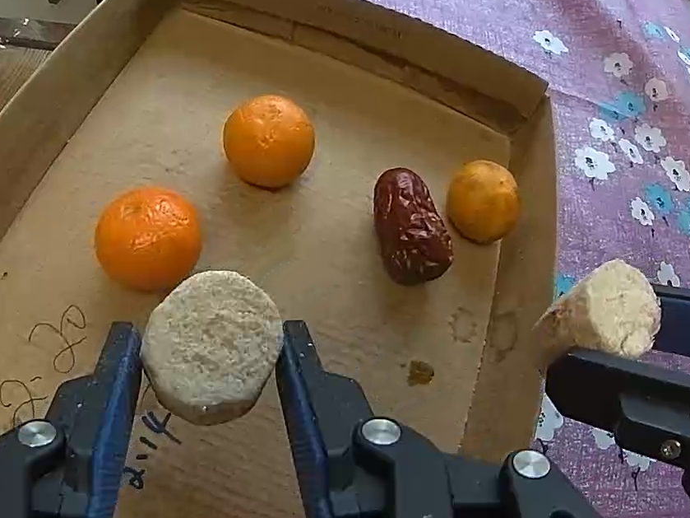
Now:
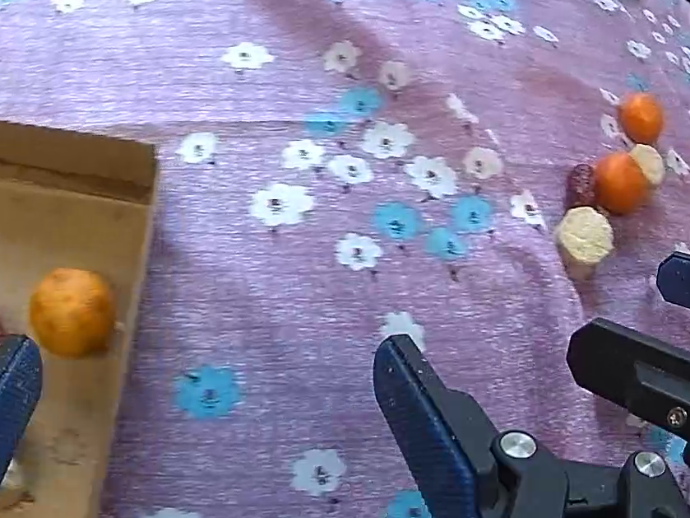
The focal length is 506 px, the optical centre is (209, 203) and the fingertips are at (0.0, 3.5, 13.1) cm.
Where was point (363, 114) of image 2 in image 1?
[634, 113]
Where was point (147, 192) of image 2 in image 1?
[522, 123]
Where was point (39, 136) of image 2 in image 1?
[453, 44]
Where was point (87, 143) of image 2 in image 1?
[497, 64]
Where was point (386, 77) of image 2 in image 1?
[651, 90]
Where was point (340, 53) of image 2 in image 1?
[617, 61]
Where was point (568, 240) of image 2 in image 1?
out of view
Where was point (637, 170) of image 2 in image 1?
out of view
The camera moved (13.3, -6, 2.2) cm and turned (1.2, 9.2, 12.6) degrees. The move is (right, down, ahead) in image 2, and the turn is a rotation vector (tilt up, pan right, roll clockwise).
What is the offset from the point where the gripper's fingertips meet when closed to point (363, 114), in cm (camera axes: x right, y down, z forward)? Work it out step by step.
In image 1: (634, 113)
Lens distortion: too large to triangulate
Depth: about 25.8 cm
Right of the camera: about 8.2 cm
Down from the camera: about -4.8 cm
Offset = (right, down, depth) - fingertips = (8.2, -4.8, 25.8) - (0.0, 3.5, 13.1) = (8.2, -8.3, 12.7) cm
Is that point where the fingertips would close? no
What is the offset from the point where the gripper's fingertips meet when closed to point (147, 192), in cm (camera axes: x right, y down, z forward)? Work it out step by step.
In image 1: (522, 123)
Lens distortion: too large to triangulate
Depth: about 22.2 cm
Right of the camera = (x - centre x) * depth / focal length = (147 - 209) * 22.2 / 506 = -2.7 cm
Down from the camera = (y - centre y) * depth / focal length = (192 - 203) * 22.2 / 506 = -0.5 cm
Offset = (right, down, depth) - fingertips = (-2.7, -0.5, 22.2) - (0.0, 3.5, 13.1) = (-2.7, -4.0, 9.1) cm
Is that point where the fingertips would close? no
